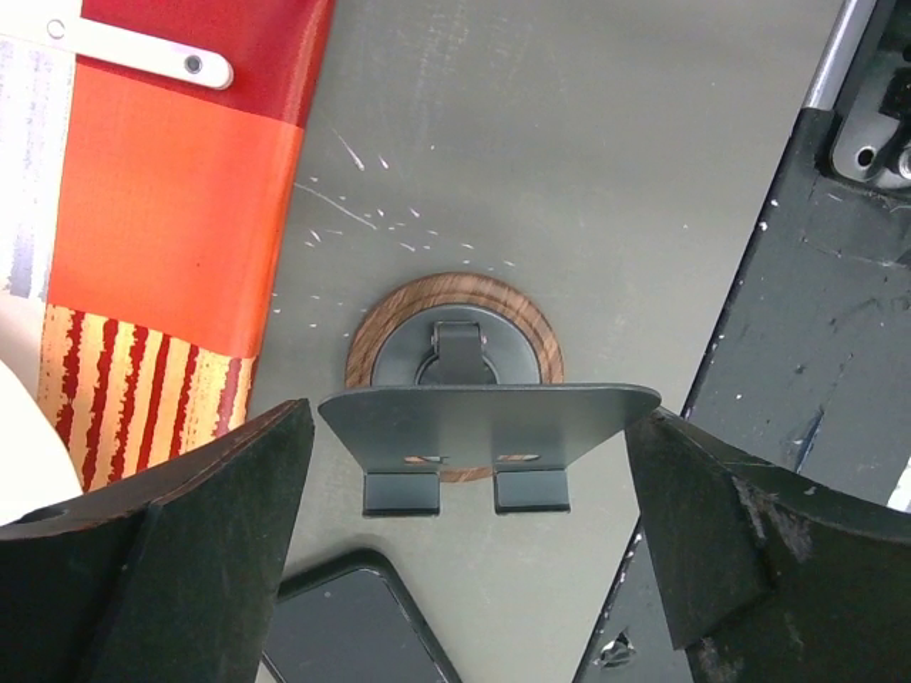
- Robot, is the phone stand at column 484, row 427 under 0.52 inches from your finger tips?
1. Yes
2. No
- 2
